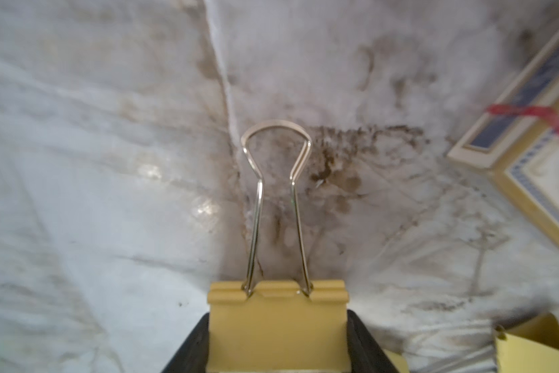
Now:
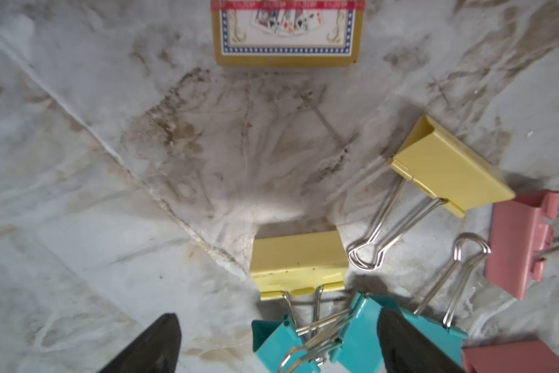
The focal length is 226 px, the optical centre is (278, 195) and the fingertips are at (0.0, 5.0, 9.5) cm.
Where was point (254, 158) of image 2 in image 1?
[390, 255]
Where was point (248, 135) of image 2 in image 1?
[406, 231]
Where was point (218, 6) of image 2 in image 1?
[552, 122]
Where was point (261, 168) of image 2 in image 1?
[389, 269]
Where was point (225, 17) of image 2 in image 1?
[546, 138]
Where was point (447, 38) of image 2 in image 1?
out of view
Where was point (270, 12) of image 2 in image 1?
out of view
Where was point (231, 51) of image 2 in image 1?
[515, 177]
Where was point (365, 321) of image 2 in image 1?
out of view
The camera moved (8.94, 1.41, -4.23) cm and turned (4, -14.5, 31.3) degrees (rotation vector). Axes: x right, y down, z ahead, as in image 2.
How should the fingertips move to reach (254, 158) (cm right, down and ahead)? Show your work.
Same point in image 1: (390, 255)
Lens distortion: small
Corrected for the turn = (390, 255) rotated by (-4, 14.5, -31.3) degrees = (497, 186)
Disparity in x = 497 - 254 = 243 px
Pixels from centre = 497 - 278 = 219 px
Depth = (focal length * move right - pixels from centre * move ahead) / disparity = (226 * 8.94 - 219 * (-4.23)) / 243 = (2020.44 - (-926.37)) / 243 = 2946.81 / 243 = 12.1 cm
Right of the camera ≈ -1.3 cm
Down from the camera ≈ -1.8 cm
From the fingertips = (right, down, depth) - fingertips = (-1.3, -1.8, 12.1) - (0.0, 5.0, 9.5) = (-1.3, -6.8, 2.6) cm
Between the fingers? no
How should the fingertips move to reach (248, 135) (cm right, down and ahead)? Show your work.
Same point in image 1: (406, 231)
Lens distortion: small
Corrected for the turn = (406, 231) rotated by (-4, 14.5, -31.3) degrees = (499, 151)
Disparity in x = 499 - 248 = 251 px
Pixels from centre = 499 - 278 = 221 px
Depth = (focal length * move right - pixels from centre * move ahead) / disparity = (226 * 8.94 - 221 * (-4.23)) / 251 = (2020.44 - (-934.83)) / 251 = 2955.27 / 251 = 11.8 cm
Right of the camera ≈ -1.6 cm
Down from the camera ≈ -2.9 cm
From the fingertips = (right, down, depth) - fingertips = (-1.6, -2.9, 11.8) - (0.0, 5.0, 9.5) = (-1.6, -7.9, 2.3) cm
Between the fingers? no
